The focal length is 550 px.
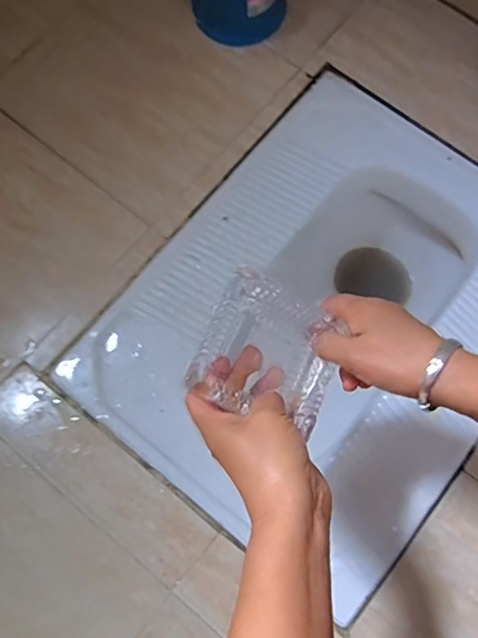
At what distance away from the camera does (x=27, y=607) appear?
568 millimetres

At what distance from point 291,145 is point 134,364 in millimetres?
346

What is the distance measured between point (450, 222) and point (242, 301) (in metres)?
0.412

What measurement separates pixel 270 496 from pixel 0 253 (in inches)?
20.17

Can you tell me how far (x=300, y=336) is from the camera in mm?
435

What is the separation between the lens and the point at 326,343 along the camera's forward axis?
39.5 centimetres

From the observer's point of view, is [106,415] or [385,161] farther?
[385,161]

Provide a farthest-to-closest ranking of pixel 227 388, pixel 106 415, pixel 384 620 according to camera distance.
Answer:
pixel 106 415 → pixel 384 620 → pixel 227 388

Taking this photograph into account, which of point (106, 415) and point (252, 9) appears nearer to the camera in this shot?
point (106, 415)

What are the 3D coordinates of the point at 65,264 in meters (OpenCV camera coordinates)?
(-0.211, -0.065, 0.685)

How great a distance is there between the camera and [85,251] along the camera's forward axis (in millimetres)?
689

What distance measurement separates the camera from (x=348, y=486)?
0.599m

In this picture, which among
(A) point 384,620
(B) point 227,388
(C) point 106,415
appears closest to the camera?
(B) point 227,388

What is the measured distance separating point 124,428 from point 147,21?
55.4cm

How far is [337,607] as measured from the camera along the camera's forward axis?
559 mm

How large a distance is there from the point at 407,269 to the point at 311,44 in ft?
1.124

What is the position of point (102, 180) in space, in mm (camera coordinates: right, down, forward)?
(-173, -173, 716)

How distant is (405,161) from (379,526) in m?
0.447

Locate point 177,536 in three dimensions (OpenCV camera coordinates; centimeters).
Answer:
(-6.6, 23.7, 58.5)

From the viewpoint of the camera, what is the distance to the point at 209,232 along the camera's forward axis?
696 millimetres

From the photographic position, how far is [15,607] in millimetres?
568

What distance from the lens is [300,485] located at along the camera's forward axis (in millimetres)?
325

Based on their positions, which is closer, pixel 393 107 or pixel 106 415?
pixel 106 415
